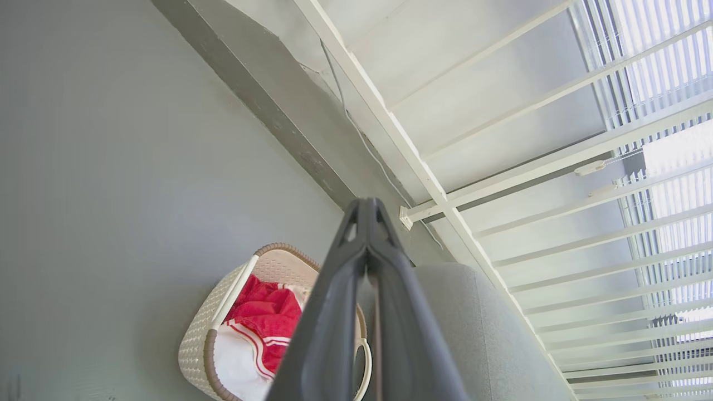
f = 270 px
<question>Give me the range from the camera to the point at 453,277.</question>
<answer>About 0.657 metres from the camera.</answer>
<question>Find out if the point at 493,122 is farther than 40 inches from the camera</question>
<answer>no</answer>
